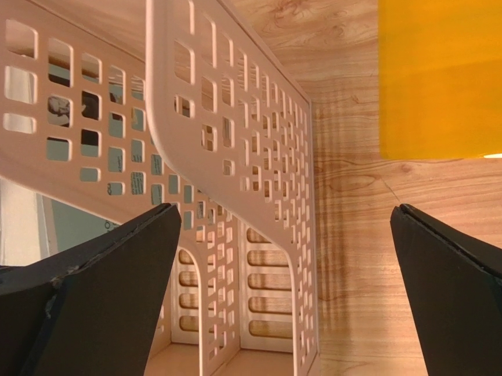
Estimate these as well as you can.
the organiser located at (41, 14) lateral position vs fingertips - left by 11.2 cm
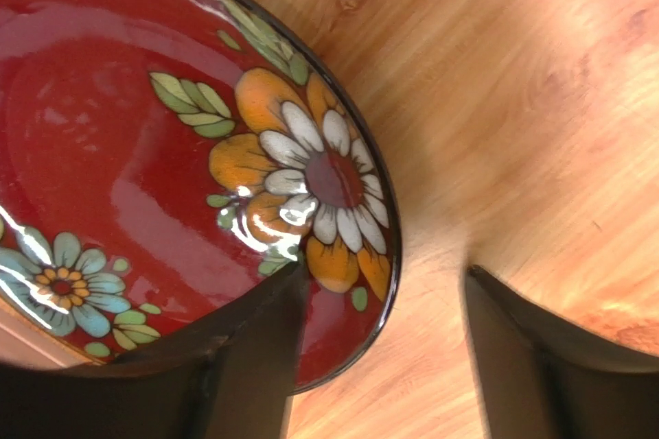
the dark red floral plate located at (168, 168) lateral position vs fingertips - left by 6.7 cm
